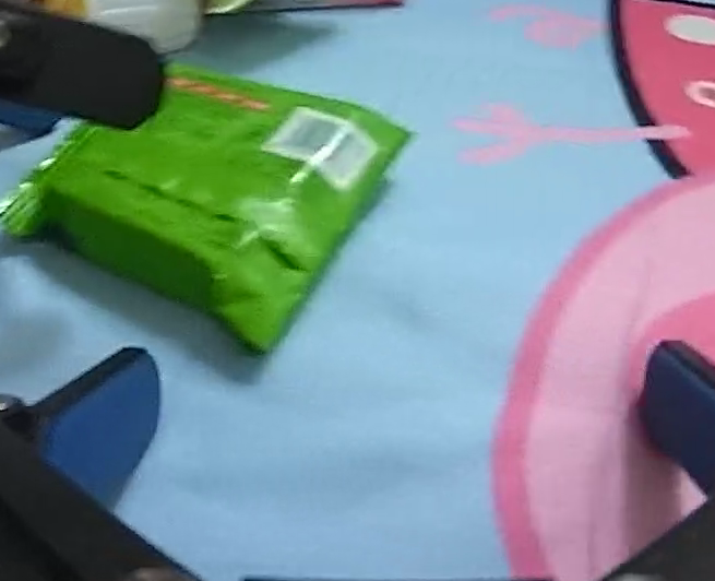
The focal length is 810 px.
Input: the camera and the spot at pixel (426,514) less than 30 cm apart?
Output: Yes.
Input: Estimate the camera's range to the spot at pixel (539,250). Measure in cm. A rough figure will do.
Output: 18
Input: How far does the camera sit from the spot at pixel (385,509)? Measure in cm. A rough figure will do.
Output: 14
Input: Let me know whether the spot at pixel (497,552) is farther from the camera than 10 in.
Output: No.
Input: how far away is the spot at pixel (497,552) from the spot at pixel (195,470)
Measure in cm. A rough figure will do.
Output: 6
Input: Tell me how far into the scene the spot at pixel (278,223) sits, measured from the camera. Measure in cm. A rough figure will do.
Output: 17
